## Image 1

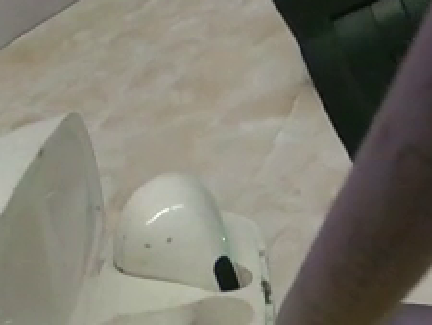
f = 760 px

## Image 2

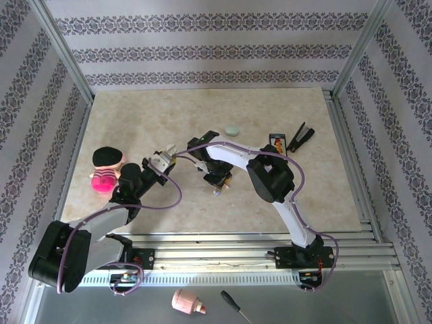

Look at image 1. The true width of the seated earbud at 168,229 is 1.3 cm.
